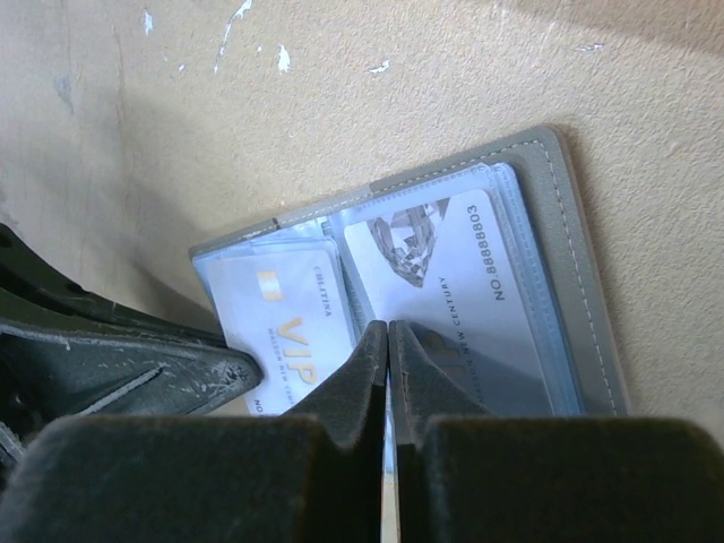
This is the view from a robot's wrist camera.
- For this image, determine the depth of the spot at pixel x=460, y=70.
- It's 12.0 cm away.
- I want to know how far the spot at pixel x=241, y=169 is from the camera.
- Looks like 18.4 cm.
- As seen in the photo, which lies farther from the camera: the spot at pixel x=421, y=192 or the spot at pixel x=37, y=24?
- I think the spot at pixel x=37, y=24.
